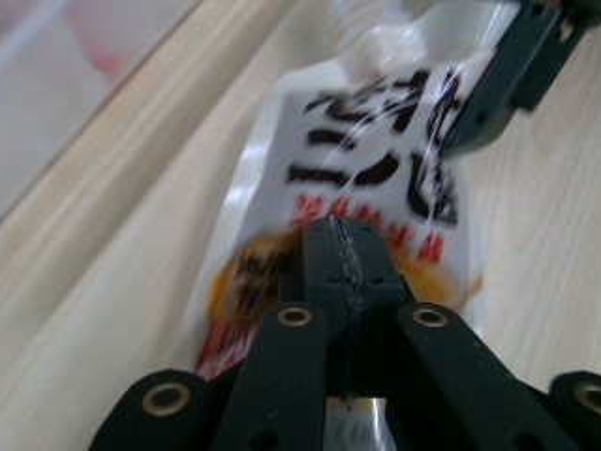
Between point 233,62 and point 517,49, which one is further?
point 233,62

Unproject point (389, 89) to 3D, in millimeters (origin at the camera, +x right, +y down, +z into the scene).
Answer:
(20, -31, 92)

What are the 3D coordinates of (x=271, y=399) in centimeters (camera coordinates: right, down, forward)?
(-0.4, 2.2, 5.3)

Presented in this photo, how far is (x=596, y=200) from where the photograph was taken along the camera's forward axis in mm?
158

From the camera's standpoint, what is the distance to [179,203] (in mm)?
133

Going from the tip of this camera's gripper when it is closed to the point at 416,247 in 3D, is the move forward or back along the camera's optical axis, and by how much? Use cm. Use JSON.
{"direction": "back", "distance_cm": 2.2}

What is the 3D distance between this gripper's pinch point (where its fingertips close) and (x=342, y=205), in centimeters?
2.4

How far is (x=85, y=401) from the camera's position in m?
0.11

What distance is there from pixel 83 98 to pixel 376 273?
10.5 centimetres

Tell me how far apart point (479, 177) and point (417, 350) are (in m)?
0.11

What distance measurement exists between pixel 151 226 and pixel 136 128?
0.118ft

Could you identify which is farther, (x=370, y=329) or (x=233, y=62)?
(x=233, y=62)

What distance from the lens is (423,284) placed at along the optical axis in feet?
0.30

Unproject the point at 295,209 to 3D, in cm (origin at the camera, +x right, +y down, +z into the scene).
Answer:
(-0.1, -0.4, 9.3)

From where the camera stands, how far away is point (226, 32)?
157 mm

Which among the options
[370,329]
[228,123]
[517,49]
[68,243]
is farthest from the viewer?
[228,123]

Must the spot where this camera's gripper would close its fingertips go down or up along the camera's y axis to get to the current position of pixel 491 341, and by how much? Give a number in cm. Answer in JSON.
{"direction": "down", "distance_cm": 3.0}

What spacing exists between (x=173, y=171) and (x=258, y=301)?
6.5 centimetres

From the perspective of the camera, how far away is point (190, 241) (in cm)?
13.0

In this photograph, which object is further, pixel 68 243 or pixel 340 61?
pixel 68 243

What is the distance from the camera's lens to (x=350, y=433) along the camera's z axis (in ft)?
0.27

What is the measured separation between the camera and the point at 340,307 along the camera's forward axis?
7.5cm

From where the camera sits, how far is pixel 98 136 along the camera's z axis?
0.14m

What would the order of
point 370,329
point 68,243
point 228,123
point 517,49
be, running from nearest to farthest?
1. point 370,329
2. point 517,49
3. point 68,243
4. point 228,123

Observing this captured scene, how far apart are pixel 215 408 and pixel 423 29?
0.304 feet

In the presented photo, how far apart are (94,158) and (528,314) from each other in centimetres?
15.5

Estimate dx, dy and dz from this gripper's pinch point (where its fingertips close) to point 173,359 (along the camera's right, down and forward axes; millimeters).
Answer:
(-47, 32, 5)
